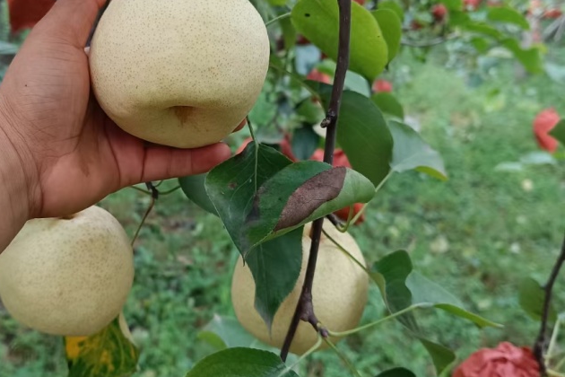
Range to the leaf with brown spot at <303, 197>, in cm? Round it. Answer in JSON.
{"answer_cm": 43}
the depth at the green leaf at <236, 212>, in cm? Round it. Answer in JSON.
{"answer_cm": 46}
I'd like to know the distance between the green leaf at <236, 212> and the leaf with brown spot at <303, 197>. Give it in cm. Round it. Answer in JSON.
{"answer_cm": 4}
